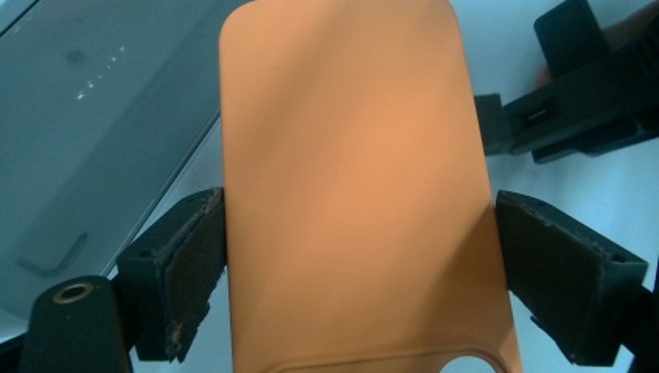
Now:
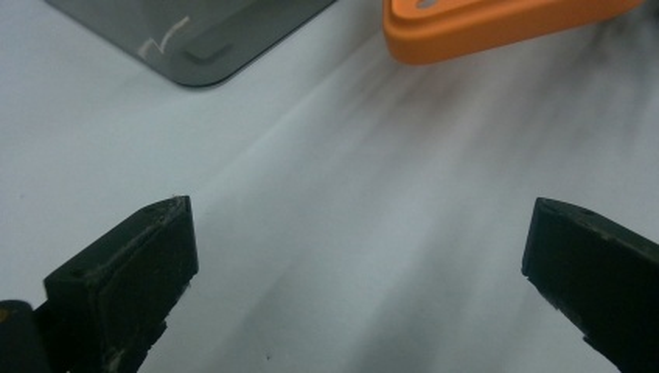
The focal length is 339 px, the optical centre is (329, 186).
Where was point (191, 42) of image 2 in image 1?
[28, 234]
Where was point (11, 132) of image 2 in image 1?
out of view
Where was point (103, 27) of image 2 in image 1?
out of view
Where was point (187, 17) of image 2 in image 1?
[12, 183]
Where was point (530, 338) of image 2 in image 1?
out of view
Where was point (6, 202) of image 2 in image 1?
out of view
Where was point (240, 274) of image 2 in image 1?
out of view
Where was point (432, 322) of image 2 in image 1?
out of view
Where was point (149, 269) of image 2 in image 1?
on the gripper
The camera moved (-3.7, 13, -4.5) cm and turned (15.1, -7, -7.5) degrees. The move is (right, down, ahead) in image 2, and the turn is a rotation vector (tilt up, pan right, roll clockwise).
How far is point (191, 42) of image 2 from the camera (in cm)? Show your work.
Match in image 1: (28, 234)
Lens distortion: small
Without the rotation = (28, 234) rotated by (-15.1, 7, 7.5) degrees = (72, 284)
Disparity in y = 284 − 42 = 242 px
Pixels from centre = 284 − 186 = 98 px
Depth = (focal length × move down − pixels from centre × move ahead) / disparity = (339 × 13 − 98 × (-4.5)) / 242 = (4407 − (-441)) / 242 = 4848 / 242 = 20.0 cm
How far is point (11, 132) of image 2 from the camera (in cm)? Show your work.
Match in image 1: out of view, so can't triangulate
Depth ≈ 16.2 cm
